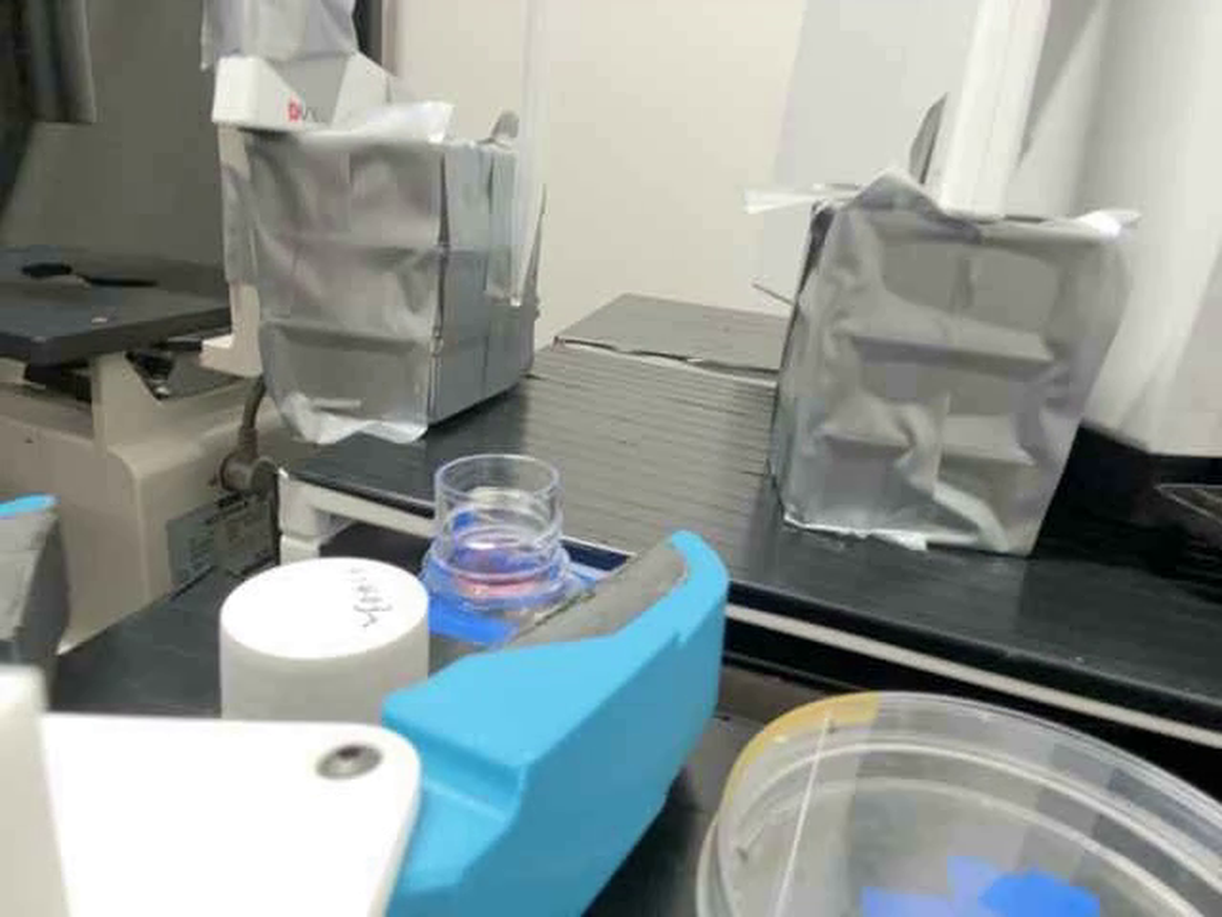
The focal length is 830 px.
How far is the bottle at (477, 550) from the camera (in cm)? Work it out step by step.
Physical size ≈ 3.8 cm
Opposite edges: (425, 562), (562, 533)
Size in the image = sqrt((562 - 425)^2 + (562 - 533)^2) = 140 px
Depth = focal length * physical size / size in the image = 830 * 3.8 / 140 = 22.5 cm
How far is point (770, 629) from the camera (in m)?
0.264
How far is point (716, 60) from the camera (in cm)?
98.6
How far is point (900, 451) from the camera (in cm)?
29.4
